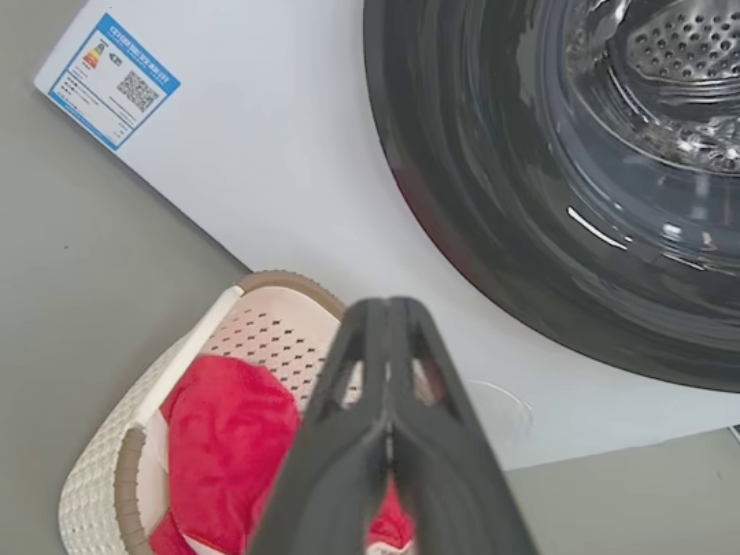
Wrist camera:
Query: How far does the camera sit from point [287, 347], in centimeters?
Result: 61.1 centimeters.
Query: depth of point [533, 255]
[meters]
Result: The camera is 0.549 meters from point [533, 255].
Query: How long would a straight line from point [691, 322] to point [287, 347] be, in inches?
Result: About 13.7 inches, straight-line.
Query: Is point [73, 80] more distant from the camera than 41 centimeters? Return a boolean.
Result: True
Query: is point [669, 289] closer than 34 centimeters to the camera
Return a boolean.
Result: False
